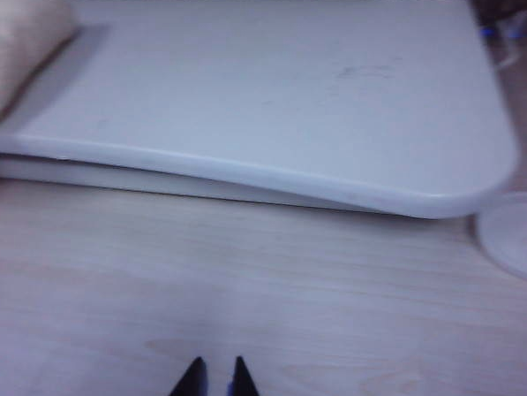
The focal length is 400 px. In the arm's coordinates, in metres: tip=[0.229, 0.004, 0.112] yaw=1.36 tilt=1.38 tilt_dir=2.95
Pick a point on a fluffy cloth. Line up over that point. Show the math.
Fluffy cloth: at (19, 29)
Going straight down, the gripper lands: below the picture
Error right in the picture ≈ -0.183 m
Error up in the picture ≈ 0.273 m
Picture right, in the arm's axes = (cos(yaw), sin(yaw)) = (cos(1.36), sin(1.36)) = (0.209, 0.978)
Picture up, in the arm's axes = (-sin(yaw), cos(yaw)) = (-0.978, 0.209)
Move = error right × picture right + error up × picture up = -0.183 × (0.209, 0.978) + 0.273 × (-0.978, 0.209) = (-0.305, -0.122) m
Target = tip + move = (0.229, 0.004) + (-0.305, -0.122) = (-0.076, -0.118) m
Distance to move = √((-0.305)² + (-0.122)²) = 0.328 m
Lined up already (within 0.02 m)? 0.328 ≥ 0.02, so no
